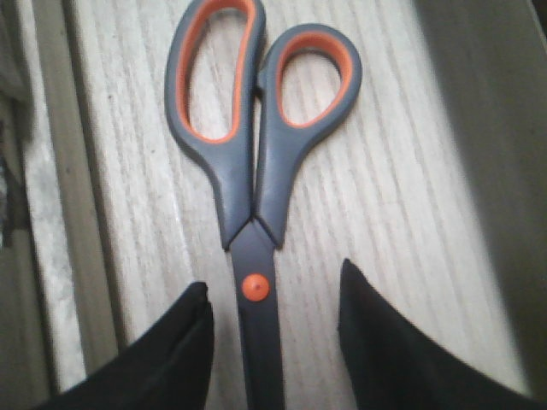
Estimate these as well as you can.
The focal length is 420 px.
- To grab the scissors seen at x=251, y=213, do I steer left or right?
- left
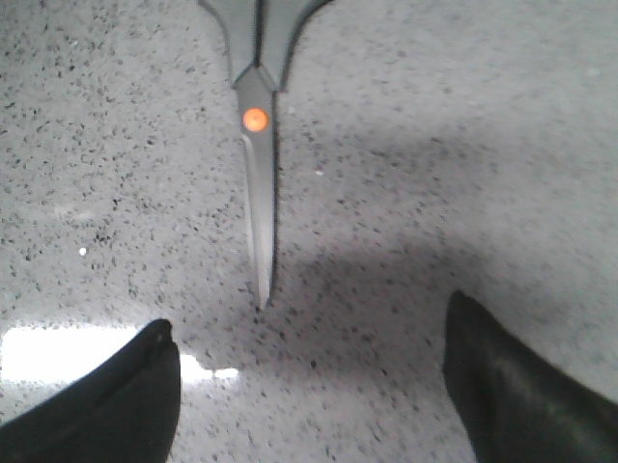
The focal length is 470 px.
- To grab the scissors, do I steer left or right?
- left
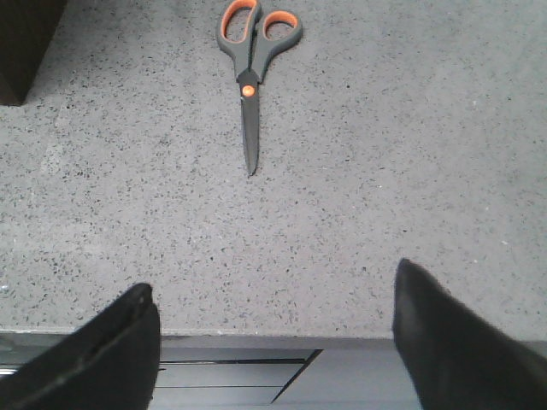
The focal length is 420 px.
- To grab the scissors, do I steer left or right?
- left
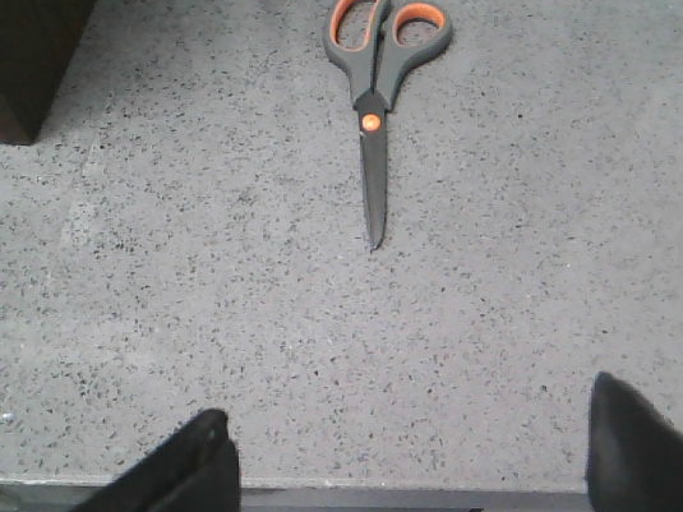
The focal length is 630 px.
- To grab the scissors, do I steer left or right?
- left
